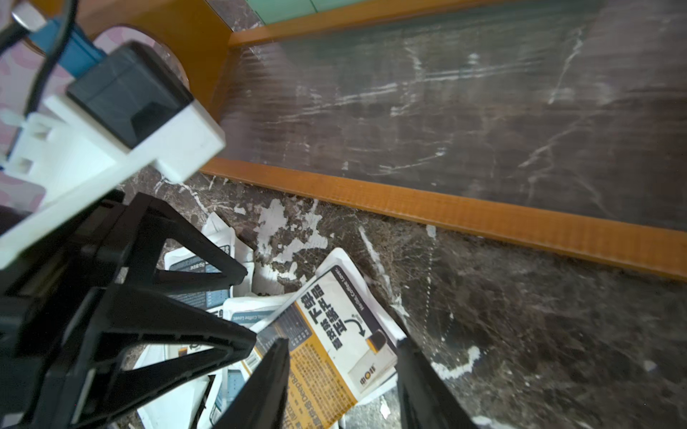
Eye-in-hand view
depth reading for pixel x=65, y=210 (inches): 3
depth reading for pixel x=473, y=67 (inches): 8
depth reading for pixel x=216, y=390 (inches): 9
depth reading for pixel x=126, y=230 (inches): 4
depth reading for pixel x=232, y=82 (inches): 13
depth reading for pixel x=248, y=159 (inches): 11
d(pixel x=248, y=159, pixel x=65, y=210) (inches): 8
distance from camera to pixel x=584, y=348 (inches): 5
